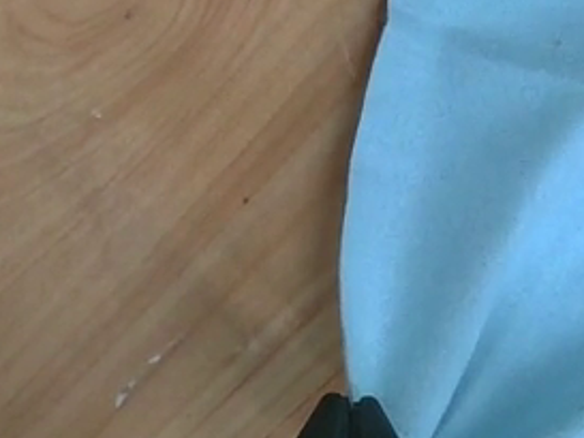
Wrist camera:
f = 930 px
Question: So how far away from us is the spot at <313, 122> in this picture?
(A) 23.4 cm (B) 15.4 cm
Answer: B

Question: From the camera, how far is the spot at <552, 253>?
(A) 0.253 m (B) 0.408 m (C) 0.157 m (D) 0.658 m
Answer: C

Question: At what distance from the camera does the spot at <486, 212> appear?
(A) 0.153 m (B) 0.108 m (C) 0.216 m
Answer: A

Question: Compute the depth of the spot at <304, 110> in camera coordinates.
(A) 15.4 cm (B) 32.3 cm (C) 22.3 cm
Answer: A

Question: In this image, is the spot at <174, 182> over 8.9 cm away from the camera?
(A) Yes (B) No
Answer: A

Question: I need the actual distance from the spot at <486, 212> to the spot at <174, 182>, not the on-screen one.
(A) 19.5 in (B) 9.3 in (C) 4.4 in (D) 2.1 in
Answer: D

